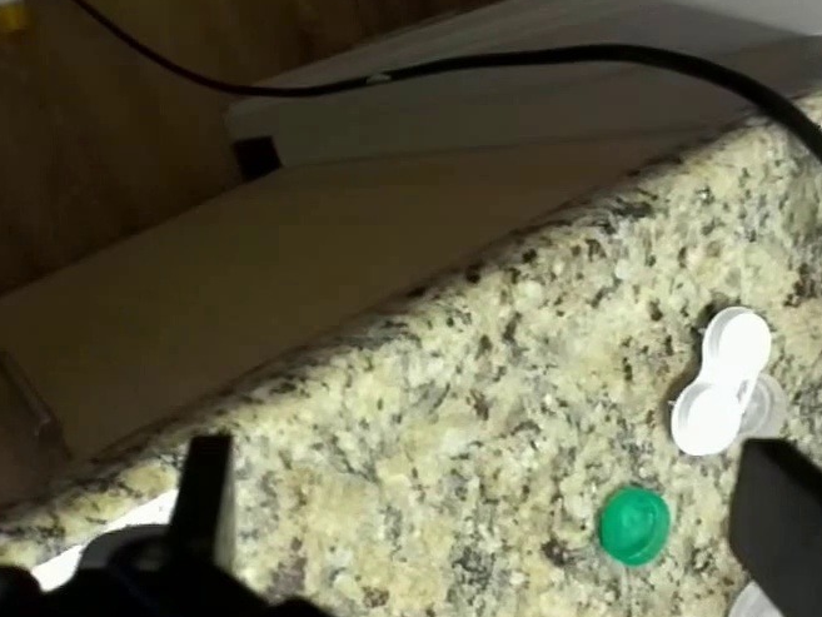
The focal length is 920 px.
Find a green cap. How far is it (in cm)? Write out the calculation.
Location: (632, 525)
Edge pixels: (623, 565), (642, 487)
Span in pixels = √((642 - 623)² + (565 - 487)²) = 80 px
True span ≈ 3.4 cm
Depth = focal length × true span / span in pixels = 920 × 3.4 / 80 = 39.1 cm
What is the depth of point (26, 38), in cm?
110.9
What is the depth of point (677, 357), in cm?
38.8
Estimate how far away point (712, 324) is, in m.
0.388
